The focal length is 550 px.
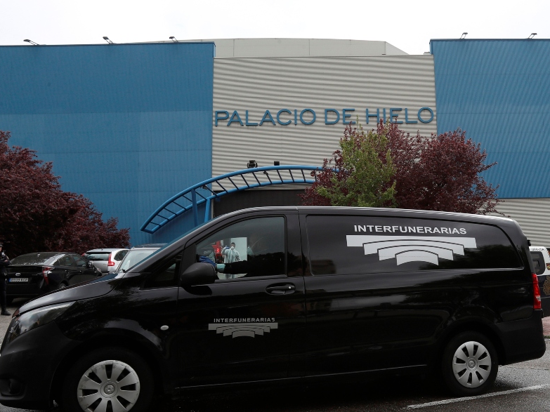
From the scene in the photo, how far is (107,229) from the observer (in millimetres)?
29969

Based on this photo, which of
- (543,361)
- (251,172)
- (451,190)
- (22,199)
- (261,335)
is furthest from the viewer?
(251,172)

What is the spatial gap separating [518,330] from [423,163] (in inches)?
434

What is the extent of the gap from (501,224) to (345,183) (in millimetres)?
10241

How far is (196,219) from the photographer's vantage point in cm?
2943

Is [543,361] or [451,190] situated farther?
[451,190]

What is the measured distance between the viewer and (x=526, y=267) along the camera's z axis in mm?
5785

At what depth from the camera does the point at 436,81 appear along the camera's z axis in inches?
1250

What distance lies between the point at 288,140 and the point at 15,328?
27.7 m

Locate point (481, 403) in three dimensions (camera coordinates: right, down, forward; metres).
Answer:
(1.96, 1.88, 5.10)

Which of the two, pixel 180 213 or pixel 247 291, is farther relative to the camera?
pixel 180 213

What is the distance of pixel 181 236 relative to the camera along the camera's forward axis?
5085mm

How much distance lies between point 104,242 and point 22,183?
34.9ft

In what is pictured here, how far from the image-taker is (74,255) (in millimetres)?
16380

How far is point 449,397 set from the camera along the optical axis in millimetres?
5333

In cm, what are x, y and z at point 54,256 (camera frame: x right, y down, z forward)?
(-612, 141, 1539)

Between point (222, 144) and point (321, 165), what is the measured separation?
19.2 feet

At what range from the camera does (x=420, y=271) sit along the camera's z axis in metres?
5.33

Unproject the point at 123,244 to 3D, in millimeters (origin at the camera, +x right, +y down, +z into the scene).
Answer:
(-8268, 2118, 30238)

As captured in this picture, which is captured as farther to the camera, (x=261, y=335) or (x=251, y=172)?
(x=251, y=172)

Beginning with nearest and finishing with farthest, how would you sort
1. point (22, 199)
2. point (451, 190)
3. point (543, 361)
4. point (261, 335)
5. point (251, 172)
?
1. point (261, 335)
2. point (543, 361)
3. point (451, 190)
4. point (22, 199)
5. point (251, 172)

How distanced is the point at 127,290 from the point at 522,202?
30.3 m

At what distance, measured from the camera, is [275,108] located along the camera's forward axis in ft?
105
